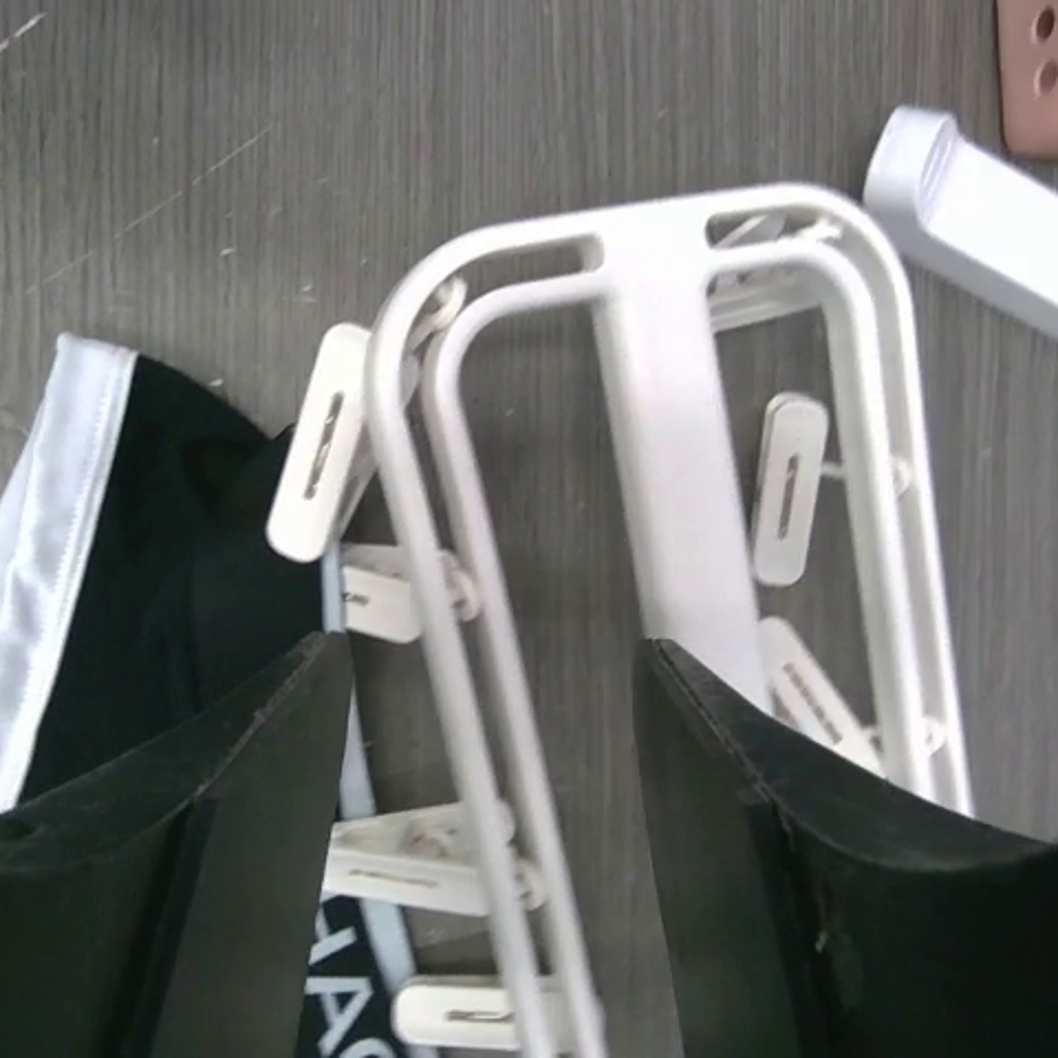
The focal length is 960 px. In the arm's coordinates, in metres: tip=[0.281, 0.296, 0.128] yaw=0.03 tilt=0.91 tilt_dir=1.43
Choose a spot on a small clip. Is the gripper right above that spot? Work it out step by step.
Small clip: pixel (792, 461)
Where the gripper would land: (436, 631)
Gap right in the picture ≈ 0.102 m
Gap up in the picture ≈ 0.041 m
Picture right, in the arm's axes = (cos(yaw), sin(yaw)) = (cos(0.03), sin(0.03)) = (1.000, 0.030)
Picture up, in the arm's axes = (-sin(yaw), cos(yaw)) = (-0.030, 1.000)
Move = gap right * picture right + gap up * picture up = 0.102 * (1.000, 0.030) + 0.041 * (-0.030, 1.000) = (0.101, 0.044) m
New position = tip + move = (0.281, 0.296) + (0.101, 0.044) = (0.382, 0.340) m
Length of the move = sqrt(0.101^2 + 0.044^2) = 0.110 m
Lined up (within 0.02 m)? 0.110 >= 0.02, so no
